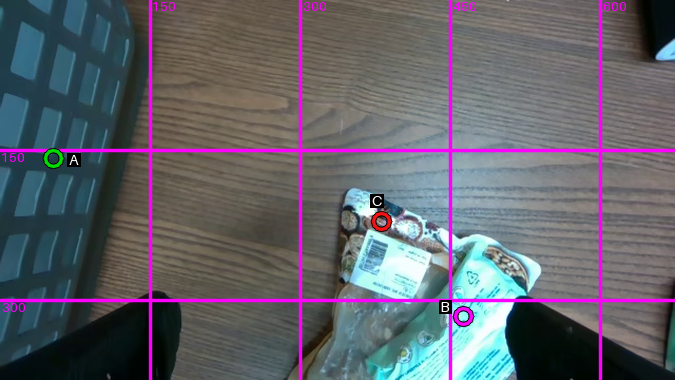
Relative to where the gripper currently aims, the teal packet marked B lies eight centimetres to the right and ten centimetres down.
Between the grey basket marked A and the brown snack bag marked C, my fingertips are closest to the brown snack bag.
